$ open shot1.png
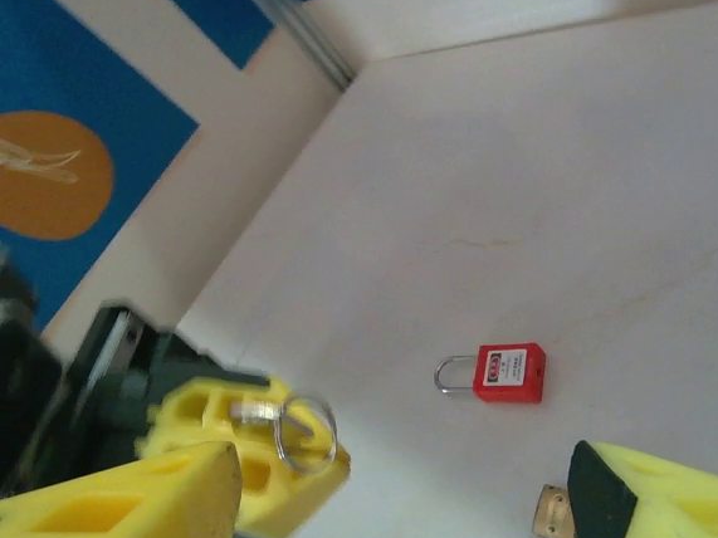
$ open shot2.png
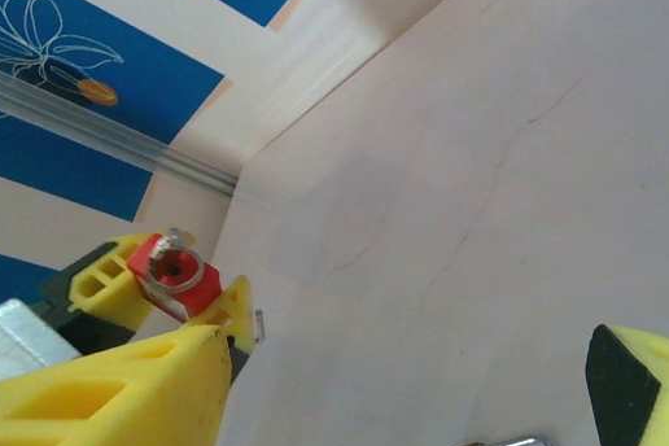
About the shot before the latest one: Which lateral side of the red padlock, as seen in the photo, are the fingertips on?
left

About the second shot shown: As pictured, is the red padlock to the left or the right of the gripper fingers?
left

